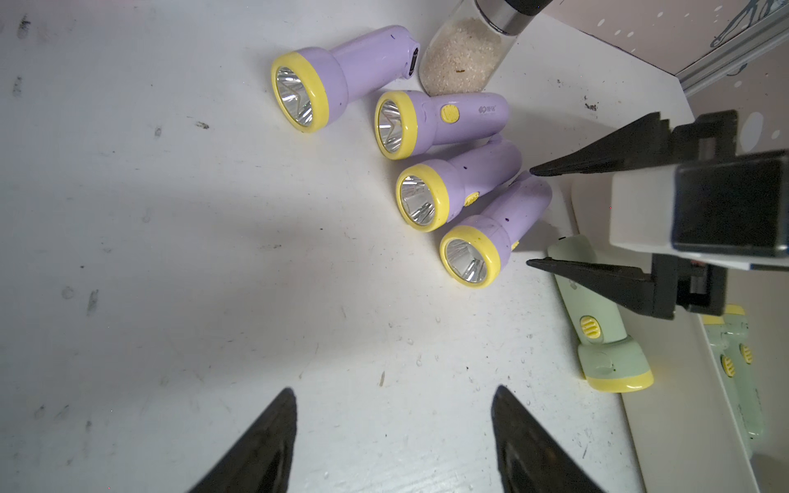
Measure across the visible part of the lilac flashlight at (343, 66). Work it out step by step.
True size ≈ 11.6 cm
Edge pixels: (279, 104), (407, 31)
Size in the image = √((407 − 279)² + (104 − 31)²) = 147 px
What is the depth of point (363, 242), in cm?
20.0
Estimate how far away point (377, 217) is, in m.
0.209
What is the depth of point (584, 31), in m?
0.481
